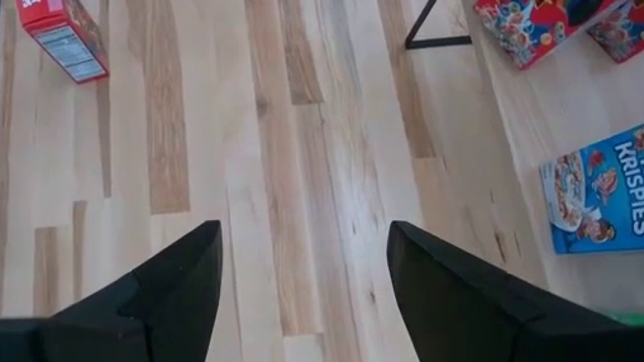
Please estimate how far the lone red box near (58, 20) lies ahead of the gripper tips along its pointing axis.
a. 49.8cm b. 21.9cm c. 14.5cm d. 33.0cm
d
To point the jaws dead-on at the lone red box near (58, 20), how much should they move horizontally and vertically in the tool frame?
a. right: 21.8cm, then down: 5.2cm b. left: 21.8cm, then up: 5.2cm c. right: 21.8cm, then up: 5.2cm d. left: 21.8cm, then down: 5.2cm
b
